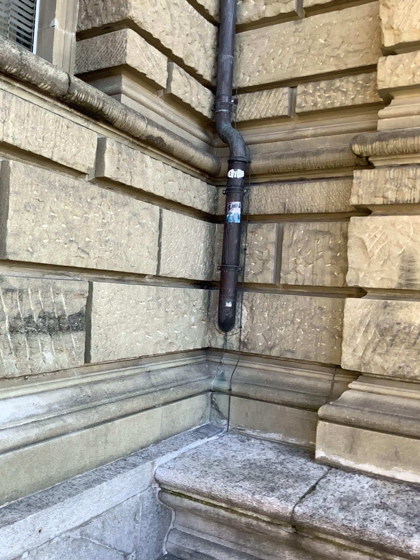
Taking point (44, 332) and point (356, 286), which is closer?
point (44, 332)

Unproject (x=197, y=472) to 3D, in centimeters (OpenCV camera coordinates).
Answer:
(-7, 107, 272)

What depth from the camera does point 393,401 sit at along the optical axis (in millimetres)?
2835

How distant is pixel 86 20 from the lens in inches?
122

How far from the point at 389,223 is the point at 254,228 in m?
1.00

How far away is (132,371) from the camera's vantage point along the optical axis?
3.00 meters

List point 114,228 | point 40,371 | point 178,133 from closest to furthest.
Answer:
point 40,371, point 114,228, point 178,133

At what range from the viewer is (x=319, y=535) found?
2.36 metres

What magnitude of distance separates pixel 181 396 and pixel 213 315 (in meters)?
0.69

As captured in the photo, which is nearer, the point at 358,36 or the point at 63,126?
the point at 63,126

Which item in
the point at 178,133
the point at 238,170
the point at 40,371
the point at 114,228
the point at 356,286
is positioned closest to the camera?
the point at 40,371

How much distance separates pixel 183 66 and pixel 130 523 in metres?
2.90

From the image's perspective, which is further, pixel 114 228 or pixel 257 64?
pixel 257 64

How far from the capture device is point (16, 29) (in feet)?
9.89

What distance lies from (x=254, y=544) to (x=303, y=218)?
2048mm

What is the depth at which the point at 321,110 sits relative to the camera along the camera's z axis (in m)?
3.47

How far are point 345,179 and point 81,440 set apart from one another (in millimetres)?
2282

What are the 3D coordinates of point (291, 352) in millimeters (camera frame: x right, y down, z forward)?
(571, 507, 3404)

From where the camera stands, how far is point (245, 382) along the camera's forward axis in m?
3.50

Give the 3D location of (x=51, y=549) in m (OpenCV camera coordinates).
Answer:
(-0.69, 1.17, 2.13)

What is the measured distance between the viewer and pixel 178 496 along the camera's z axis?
2721mm

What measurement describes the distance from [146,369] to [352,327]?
1.31 m

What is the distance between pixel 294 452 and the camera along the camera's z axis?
3.06m
